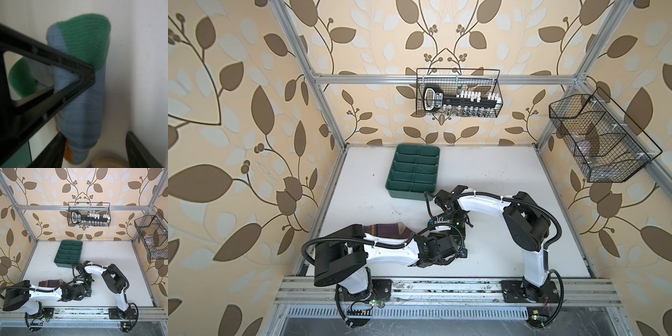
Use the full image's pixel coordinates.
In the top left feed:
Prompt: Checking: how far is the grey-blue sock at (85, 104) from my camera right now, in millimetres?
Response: About 82 millimetres

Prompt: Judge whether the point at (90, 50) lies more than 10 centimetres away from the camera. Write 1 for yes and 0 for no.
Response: 0

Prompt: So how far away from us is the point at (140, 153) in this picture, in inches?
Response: About 2.4 inches

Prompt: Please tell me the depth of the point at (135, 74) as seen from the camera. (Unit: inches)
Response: About 3.1 inches

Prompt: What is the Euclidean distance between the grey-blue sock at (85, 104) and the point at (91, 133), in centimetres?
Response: About 2.7 centimetres

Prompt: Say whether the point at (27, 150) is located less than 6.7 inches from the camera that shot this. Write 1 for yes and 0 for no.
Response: 0

